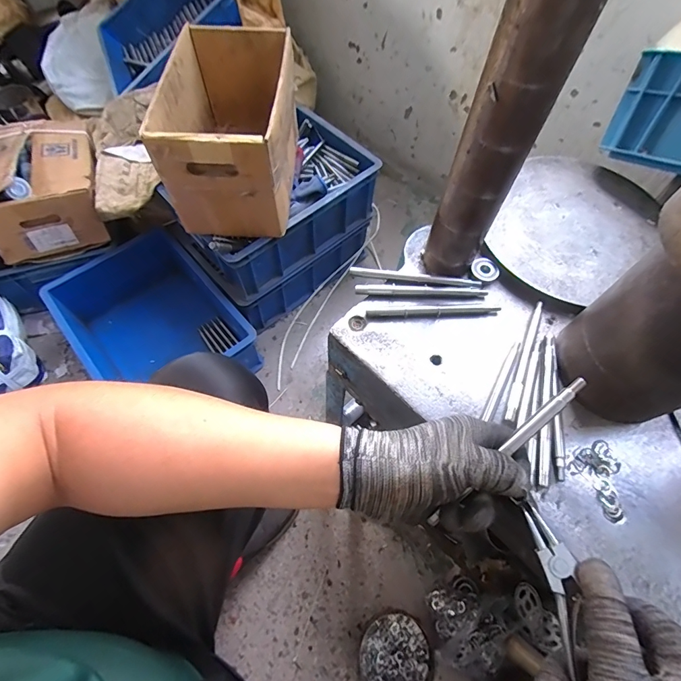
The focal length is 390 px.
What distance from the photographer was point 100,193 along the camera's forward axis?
2.594 feet

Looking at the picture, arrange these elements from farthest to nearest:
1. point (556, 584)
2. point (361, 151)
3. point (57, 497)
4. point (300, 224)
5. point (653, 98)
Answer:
point (361, 151)
point (300, 224)
point (653, 98)
point (57, 497)
point (556, 584)

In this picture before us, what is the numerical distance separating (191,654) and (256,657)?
35.7 centimetres

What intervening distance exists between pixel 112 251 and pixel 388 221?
2.373 ft

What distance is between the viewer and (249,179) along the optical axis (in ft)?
2.001

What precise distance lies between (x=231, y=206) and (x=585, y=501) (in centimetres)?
64.4

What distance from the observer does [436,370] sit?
1.466 feet

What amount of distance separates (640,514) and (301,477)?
0.339m

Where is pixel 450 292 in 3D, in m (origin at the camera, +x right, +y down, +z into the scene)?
(0.137, -0.059, 0.487)

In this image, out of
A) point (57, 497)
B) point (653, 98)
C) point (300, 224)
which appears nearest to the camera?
point (57, 497)

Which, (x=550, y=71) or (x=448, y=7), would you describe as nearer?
(x=550, y=71)

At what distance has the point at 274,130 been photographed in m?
0.580

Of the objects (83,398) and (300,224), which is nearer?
(83,398)

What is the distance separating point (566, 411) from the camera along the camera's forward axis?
16.78 inches

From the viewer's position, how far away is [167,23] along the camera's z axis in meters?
1.114

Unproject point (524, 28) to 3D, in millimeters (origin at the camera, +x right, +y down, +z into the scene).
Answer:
(129, -218, 273)

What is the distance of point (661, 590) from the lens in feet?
1.157

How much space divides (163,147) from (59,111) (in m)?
0.931

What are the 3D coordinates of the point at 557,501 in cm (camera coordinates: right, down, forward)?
(21.4, 15.9, 38.5)

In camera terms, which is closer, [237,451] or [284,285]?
[237,451]

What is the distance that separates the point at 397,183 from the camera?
4.007 ft

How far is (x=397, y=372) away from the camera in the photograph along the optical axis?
1.457 ft

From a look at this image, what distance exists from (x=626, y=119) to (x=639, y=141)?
0.036 metres
